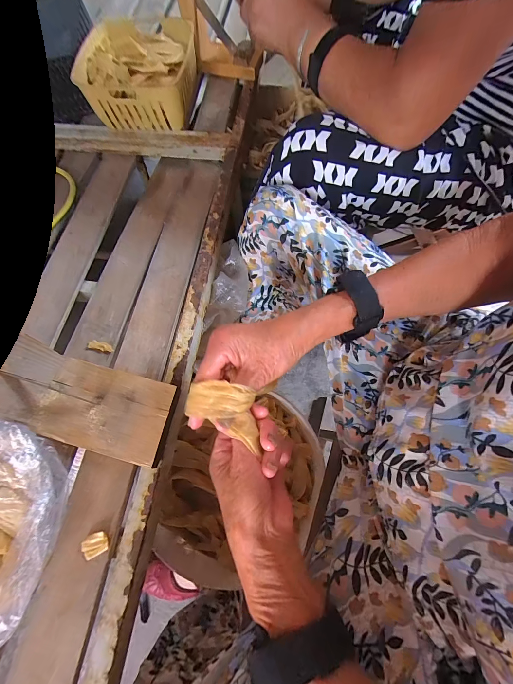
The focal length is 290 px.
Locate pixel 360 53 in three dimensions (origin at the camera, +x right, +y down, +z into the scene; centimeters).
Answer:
(12.4, -34.2, 33.9)

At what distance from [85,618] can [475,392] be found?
1.244ft

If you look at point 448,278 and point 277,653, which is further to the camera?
point 448,278

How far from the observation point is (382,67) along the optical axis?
332mm

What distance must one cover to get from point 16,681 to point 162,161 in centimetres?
64.9

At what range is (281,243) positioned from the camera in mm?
370

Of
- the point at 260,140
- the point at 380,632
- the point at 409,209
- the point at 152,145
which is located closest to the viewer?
the point at 380,632

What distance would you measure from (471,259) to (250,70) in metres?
0.542

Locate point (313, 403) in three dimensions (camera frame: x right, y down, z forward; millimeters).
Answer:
(136, 145, 679)

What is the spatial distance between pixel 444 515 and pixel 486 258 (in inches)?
8.09

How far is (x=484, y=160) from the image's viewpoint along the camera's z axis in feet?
1.350

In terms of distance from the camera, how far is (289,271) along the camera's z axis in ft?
1.235

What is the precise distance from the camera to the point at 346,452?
30.2 cm

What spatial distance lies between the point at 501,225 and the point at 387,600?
32.8 cm

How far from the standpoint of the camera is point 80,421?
0.303m

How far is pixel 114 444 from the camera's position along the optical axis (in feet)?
0.960

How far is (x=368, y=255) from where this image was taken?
0.356 metres

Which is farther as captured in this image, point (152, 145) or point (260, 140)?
point (260, 140)

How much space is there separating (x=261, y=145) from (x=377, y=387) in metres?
0.715

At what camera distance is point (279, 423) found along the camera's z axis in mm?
425

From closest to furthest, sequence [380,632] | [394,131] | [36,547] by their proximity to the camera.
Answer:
[380,632], [36,547], [394,131]

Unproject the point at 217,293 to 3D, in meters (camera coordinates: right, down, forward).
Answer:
(-0.057, -0.071, 0.415)

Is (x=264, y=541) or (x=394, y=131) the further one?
(x=394, y=131)
